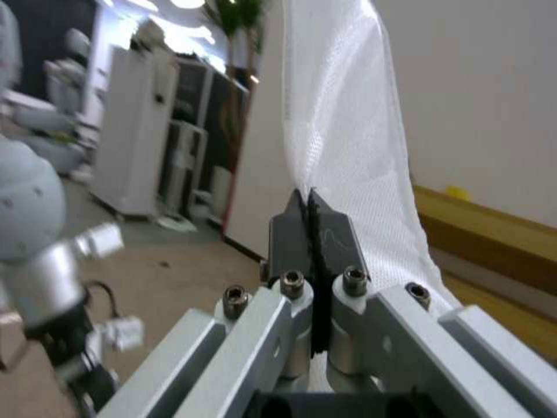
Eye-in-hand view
The photo places point (456,106) at a depth of 1.7 m.
Between point (265,178) and point (528,121), the nearer to the camera turns out to be point (528,121).
From where the picture was taken, point (527,78) is about 1.5 m away.
Measured point to point, point (265,178) and point (528,204) are 1.7 m apart.
Point (528,204) appears at a camera distance of 1.5 m.
